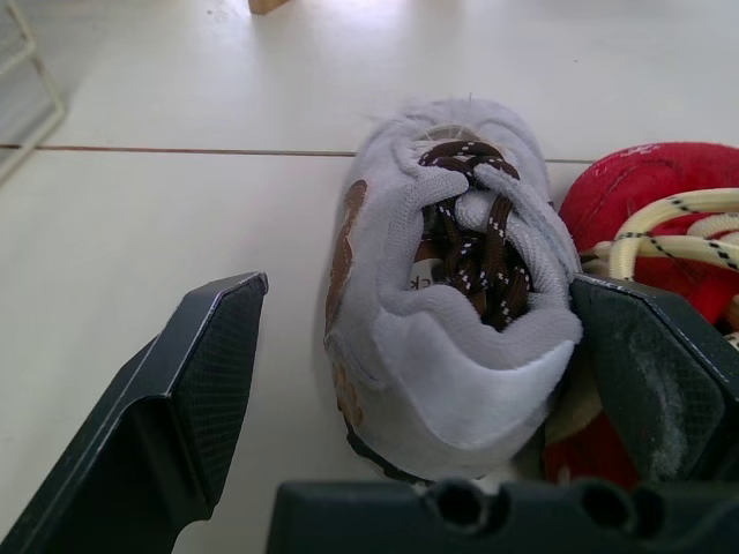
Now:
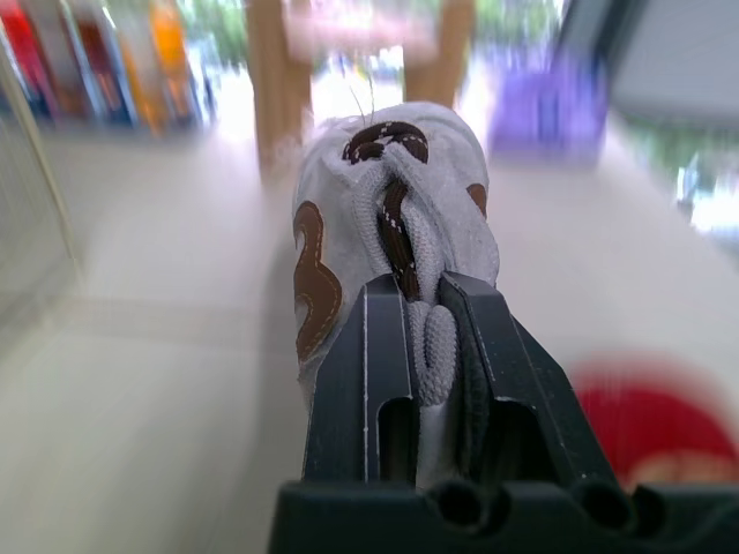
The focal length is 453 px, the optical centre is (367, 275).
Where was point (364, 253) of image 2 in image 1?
moved
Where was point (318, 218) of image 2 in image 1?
on the gripper
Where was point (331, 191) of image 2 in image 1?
moved
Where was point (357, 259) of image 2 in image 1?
moved
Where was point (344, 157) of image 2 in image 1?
on the gripper
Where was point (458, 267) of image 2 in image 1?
moved
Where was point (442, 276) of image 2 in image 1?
on the gripper
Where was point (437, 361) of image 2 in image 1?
moved
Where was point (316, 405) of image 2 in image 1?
on the gripper
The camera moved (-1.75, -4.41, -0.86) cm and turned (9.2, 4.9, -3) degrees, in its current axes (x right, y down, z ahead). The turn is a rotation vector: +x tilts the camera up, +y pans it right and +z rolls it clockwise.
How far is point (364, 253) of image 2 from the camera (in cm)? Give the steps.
Match in image 1: it moved, so can't triangulate
Depth by eye ≈ 10.5 cm
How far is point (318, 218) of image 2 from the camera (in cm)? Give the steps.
Match in image 1: it moves with the camera, so can't triangulate
Depth by eye ≈ 12.3 cm
